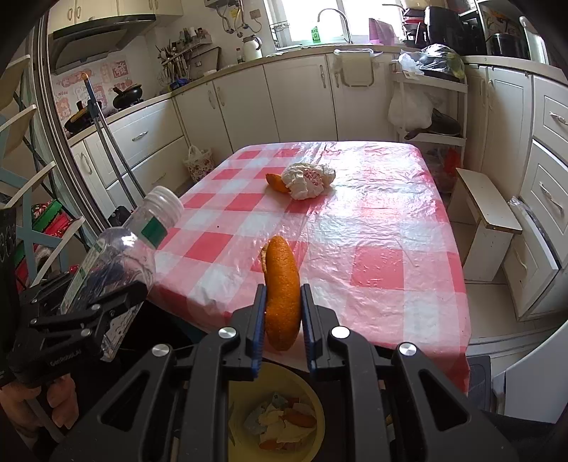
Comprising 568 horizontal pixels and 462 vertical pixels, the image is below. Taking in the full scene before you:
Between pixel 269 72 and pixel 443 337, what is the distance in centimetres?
135.8

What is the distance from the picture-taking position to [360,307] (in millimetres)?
178

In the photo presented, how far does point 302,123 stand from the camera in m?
1.159

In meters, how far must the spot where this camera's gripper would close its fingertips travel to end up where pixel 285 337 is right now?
0.032

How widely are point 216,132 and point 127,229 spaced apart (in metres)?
1.450

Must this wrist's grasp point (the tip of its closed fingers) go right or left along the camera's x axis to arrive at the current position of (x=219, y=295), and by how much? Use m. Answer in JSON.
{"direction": "left", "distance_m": 0.068}

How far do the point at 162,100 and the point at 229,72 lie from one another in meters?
0.529

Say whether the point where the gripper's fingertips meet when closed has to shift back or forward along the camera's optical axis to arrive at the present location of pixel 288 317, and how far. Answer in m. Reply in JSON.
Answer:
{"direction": "back", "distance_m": 0.027}

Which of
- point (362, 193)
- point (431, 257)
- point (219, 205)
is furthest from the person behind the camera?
point (219, 205)

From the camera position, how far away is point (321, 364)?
66mm

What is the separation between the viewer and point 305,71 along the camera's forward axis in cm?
93.3

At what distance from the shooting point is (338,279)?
0.208 meters

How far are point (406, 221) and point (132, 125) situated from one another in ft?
4.838

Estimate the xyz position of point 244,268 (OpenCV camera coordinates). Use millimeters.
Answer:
(-45, 34, 242)

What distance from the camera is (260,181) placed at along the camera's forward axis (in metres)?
0.412

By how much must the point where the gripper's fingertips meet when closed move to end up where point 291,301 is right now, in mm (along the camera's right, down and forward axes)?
(3, -5, -22)

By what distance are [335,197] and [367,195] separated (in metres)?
0.050

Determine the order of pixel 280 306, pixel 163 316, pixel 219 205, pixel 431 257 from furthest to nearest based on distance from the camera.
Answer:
pixel 163 316 > pixel 219 205 > pixel 431 257 > pixel 280 306

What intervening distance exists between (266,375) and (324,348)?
0.336 m

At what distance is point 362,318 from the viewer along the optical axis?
0.168 meters

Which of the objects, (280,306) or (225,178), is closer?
(280,306)

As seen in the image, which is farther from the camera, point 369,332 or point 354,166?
point 354,166

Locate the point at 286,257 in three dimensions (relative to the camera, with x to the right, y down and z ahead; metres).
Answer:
(0.001, 0.011, 0.126)

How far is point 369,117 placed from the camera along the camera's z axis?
0.987 meters

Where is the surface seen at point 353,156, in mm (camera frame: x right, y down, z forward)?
(149, -177, 428)

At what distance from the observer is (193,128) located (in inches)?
53.46

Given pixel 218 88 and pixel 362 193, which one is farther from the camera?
pixel 218 88
